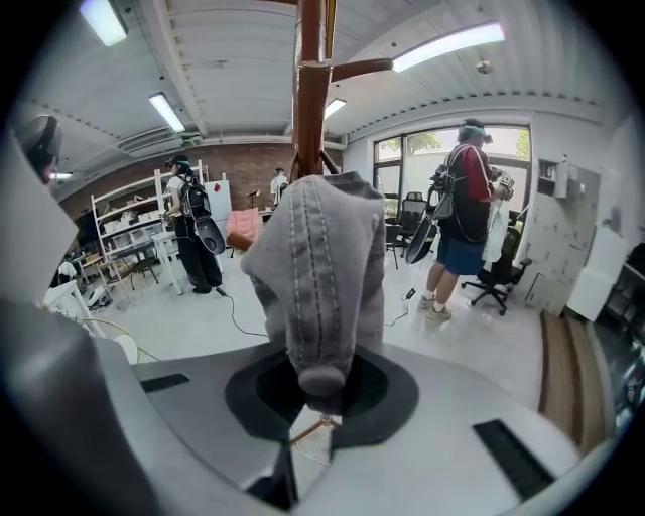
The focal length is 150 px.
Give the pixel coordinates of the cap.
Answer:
(323, 271)

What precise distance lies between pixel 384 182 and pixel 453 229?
342.0 centimetres

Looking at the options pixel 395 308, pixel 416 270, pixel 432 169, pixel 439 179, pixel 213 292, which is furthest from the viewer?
pixel 432 169

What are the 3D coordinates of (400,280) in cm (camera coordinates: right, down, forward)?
(95.2, 28.2, 182.5)

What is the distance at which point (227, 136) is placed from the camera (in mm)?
2616

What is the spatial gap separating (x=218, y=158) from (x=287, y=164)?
1.794 meters

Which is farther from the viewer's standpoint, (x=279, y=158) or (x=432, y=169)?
(x=279, y=158)

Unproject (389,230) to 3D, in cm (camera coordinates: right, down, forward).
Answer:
(79.0, -35.4, 180.1)

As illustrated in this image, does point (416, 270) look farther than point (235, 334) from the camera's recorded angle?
Yes

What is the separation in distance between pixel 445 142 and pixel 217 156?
499.1 cm

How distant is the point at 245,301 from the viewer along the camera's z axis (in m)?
1.526

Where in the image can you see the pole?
(310, 90)

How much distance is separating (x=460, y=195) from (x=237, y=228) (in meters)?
3.423

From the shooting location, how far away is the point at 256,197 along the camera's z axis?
361.7 cm

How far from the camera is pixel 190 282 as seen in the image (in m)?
1.502

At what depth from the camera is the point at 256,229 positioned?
284.8 centimetres

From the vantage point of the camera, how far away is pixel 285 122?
111.41 inches

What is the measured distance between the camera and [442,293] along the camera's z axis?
1076mm

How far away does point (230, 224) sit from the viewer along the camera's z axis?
2.686 m
